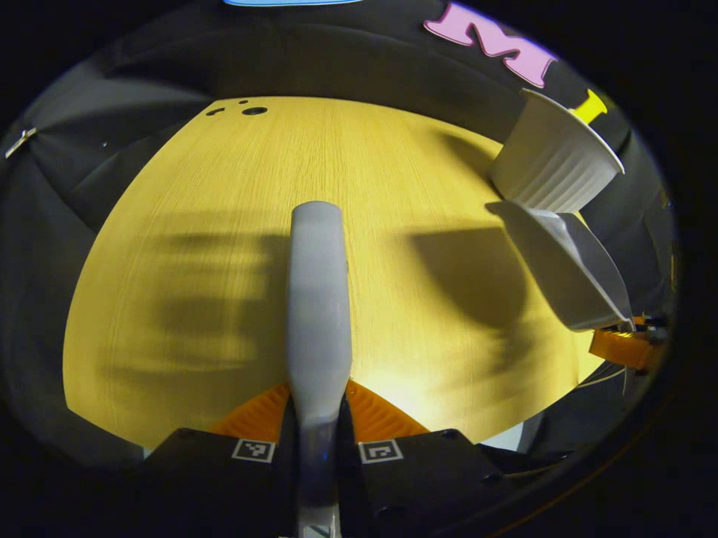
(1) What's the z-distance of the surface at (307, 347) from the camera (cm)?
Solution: 10.9 cm
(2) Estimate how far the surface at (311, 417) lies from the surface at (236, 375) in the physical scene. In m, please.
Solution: 0.098 m
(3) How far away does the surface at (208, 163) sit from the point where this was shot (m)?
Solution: 0.261 m
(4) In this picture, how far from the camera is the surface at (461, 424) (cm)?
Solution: 17.4 cm
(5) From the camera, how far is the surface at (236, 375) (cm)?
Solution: 15.5 cm
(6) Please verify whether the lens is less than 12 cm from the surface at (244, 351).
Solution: nope
